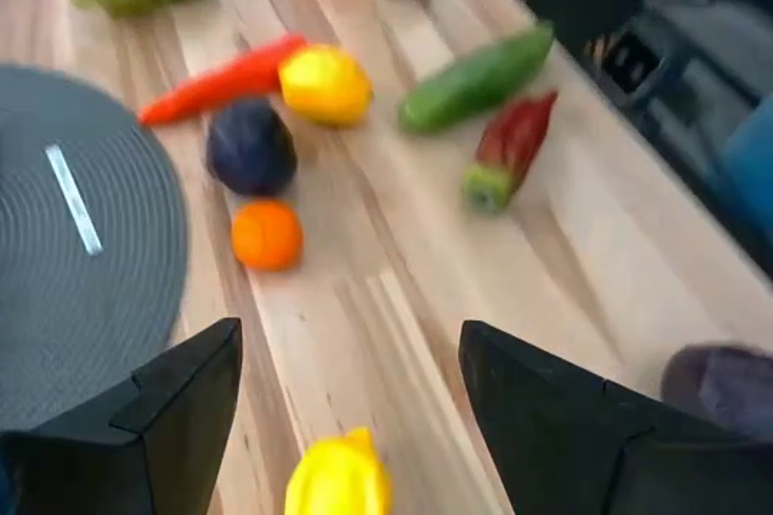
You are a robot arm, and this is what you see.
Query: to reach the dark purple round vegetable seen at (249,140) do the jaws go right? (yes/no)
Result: No
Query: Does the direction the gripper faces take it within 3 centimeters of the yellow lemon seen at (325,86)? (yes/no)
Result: No
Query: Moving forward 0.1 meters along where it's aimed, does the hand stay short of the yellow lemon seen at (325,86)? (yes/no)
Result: Yes
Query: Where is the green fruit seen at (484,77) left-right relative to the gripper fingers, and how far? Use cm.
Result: 11.0 centimeters to the right
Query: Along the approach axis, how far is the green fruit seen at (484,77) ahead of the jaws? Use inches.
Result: 10.4 inches
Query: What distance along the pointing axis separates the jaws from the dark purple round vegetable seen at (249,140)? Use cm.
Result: 18.4 centimeters
